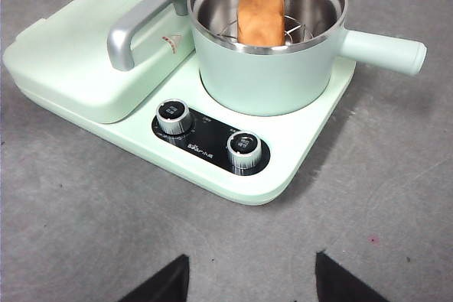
Compared with the left side of the image, does the right side show more or less of the lid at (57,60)?
Answer: Less
With col = 1 - int(2 * x / width), which index would the lid get, column 0 or column 1?
Answer: Column 1
